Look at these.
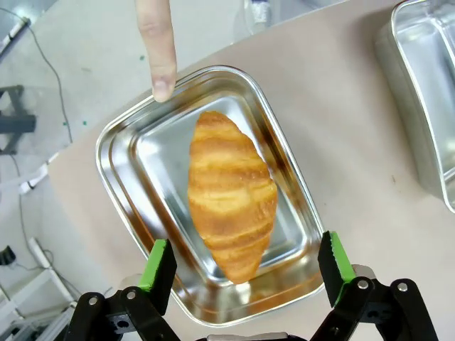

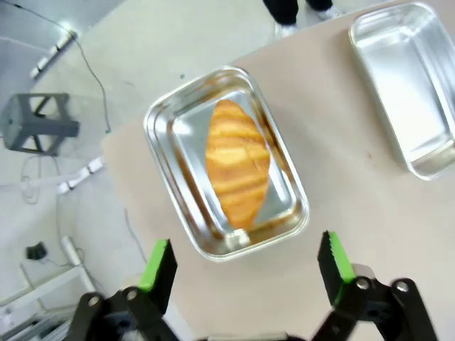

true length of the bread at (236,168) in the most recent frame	4.9 in
